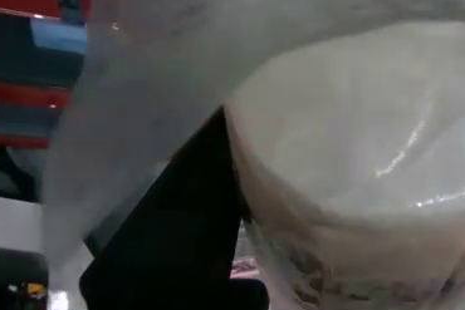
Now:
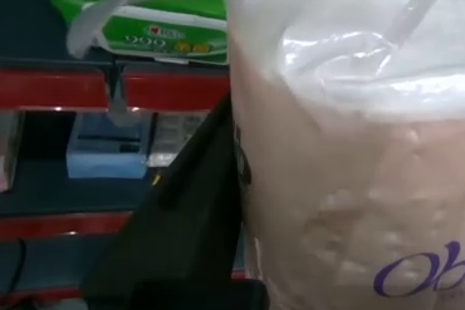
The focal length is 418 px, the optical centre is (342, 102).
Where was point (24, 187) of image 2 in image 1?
out of view
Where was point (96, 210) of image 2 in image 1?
[66, 86]
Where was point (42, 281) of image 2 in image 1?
[15, 129]
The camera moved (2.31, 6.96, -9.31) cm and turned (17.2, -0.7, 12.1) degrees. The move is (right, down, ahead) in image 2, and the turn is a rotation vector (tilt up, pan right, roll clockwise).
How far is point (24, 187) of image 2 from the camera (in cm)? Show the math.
Match in image 1: out of view, so can't triangulate
Estimated depth ≈ 68.3 cm
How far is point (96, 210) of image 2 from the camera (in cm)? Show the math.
Match in image 1: (66, 86)
Lens distortion: small
Without the rotation = (66, 86) rotated by (-17.2, 0.7, -12.1) degrees = (75, 275)
Disparity in y = 275 - 210 = 65 px
Pixels from centre = 275 - 102 = 173 px
Depth = (focal length × move down - pixels from centre × move ahead) / disparity = (418 × 6.96 - 173 × (-9.31)) / 65 = (2909.28 - (-1610.63)) / 65 = 4519.91 / 65 = 69.5 cm
